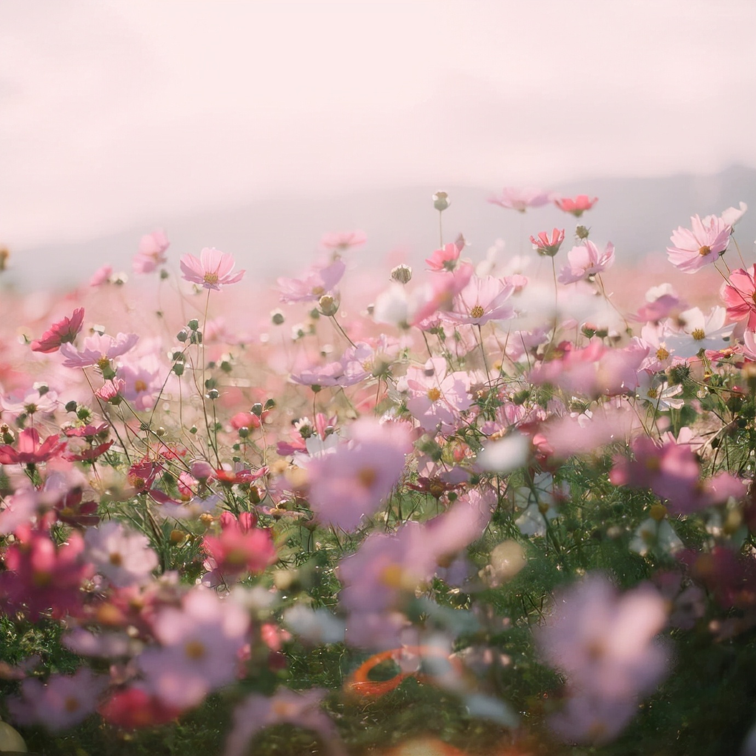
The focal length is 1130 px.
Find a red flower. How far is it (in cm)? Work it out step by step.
Pixel: (59, 332)
Endpoints: (32, 351), (83, 314)
Apparent span = √((83 − 32)² + (351 − 314)²) = 63 px
Real span ≈ 6.4 cm
Distance = focal length × real span / apparent span = 1130 × 6.4 / 63 = 114.8 cm
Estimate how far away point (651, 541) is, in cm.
91.3
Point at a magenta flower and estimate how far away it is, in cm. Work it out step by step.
Pixel: (521, 198)
Endpoints: (488, 200), (550, 196)
Apparent span = √((550 − 488)² + (200 − 196)²) = 62 px
Real span ≈ 7.1 cm
Distance = focal length × real span / apparent span = 1130 × 7.1 / 62 = 129.4 cm
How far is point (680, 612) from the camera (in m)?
0.88
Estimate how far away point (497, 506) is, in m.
1.03
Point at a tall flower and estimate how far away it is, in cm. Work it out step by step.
Pixel: (210, 268)
Endpoints: (180, 264), (244, 273)
Apparent span = √((244 − 180)² + (273 − 264)²) = 65 px
Real span ≈ 6.6 cm
Distance = focal length × real span / apparent span = 1130 × 6.6 / 65 = 114.7 cm
